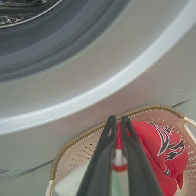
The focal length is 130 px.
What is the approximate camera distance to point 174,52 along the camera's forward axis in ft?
0.545

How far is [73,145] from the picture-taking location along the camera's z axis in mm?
274

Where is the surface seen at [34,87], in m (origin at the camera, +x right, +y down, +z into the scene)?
(-0.075, -0.012, 0.169)

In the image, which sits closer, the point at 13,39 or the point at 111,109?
the point at 13,39

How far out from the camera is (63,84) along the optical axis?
0.181m

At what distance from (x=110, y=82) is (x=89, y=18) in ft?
0.316

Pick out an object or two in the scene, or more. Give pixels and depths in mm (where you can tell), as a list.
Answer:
- blue label (1, 172): 317 mm
- clothes (160, 141)

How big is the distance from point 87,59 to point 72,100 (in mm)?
74

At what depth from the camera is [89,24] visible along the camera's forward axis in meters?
0.123

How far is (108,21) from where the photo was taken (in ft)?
0.406

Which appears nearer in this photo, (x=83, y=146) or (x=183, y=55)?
(x=183, y=55)

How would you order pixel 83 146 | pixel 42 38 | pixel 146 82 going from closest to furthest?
1. pixel 42 38
2. pixel 146 82
3. pixel 83 146

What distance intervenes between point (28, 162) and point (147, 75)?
1.056ft

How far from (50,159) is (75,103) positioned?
0.234 meters

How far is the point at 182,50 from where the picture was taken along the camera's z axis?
6.63 inches

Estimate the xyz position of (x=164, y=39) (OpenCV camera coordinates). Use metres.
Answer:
(0.083, -0.074, 0.156)

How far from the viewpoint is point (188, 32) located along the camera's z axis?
0.142 m

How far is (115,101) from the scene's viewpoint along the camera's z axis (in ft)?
0.732
